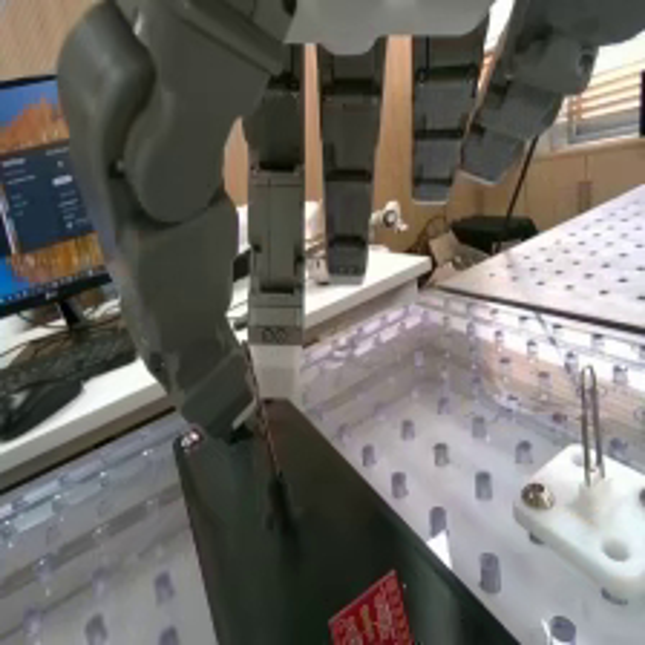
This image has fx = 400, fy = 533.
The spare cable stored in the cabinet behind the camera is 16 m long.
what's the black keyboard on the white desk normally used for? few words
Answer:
Typing on a computer
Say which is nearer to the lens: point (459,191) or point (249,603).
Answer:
Point (249,603).
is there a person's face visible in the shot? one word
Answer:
No
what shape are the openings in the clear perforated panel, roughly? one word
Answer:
Round
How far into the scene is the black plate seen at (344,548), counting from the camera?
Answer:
0.14 meters.
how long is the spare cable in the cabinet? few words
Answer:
16 m
